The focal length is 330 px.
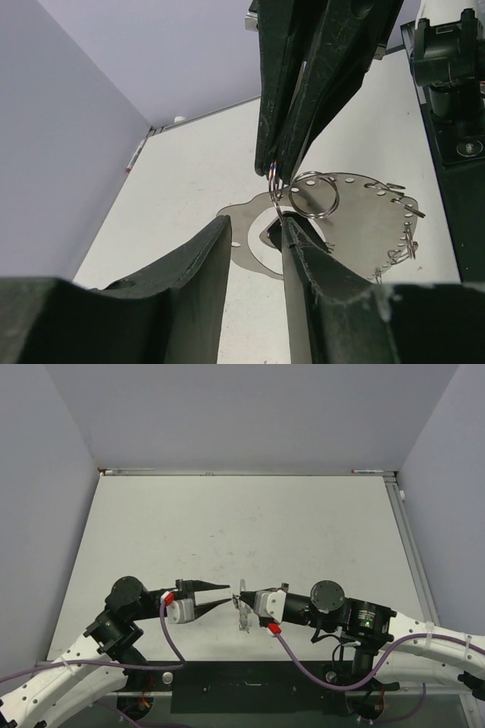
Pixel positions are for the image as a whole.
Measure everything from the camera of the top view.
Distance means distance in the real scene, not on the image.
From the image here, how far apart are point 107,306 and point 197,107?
94.2 centimetres

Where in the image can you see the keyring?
[337, 198]

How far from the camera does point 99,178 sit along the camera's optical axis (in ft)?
2.837

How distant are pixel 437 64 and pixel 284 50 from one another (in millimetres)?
334

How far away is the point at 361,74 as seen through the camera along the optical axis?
0.560 ft

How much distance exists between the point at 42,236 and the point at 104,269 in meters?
0.160

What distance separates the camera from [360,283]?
0.234 ft

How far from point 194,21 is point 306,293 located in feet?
2.644

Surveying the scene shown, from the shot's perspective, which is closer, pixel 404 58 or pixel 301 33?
pixel 301 33

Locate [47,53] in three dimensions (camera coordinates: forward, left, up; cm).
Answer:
(79.7, 45.3, 30.0)

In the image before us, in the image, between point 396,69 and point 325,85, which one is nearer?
point 325,85

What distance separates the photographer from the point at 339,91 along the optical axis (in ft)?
0.542

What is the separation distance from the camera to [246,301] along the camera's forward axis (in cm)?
45.2

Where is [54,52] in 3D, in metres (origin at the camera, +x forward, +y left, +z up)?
(0.813, 0.447, 0.308)

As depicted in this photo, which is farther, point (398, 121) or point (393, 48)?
point (393, 48)

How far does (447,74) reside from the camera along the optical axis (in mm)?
374

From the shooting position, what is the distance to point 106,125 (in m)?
0.913

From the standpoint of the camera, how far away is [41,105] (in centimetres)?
76.5
